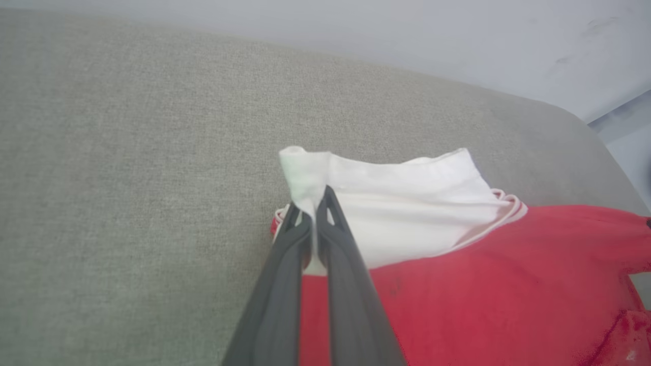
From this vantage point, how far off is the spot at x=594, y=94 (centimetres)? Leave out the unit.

72.6

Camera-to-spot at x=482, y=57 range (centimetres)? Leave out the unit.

57.1

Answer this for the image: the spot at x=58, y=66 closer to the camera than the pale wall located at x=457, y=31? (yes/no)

Yes

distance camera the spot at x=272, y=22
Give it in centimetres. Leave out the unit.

45.3

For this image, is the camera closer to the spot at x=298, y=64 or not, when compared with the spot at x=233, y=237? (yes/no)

No

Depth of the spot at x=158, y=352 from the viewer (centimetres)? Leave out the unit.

13.3

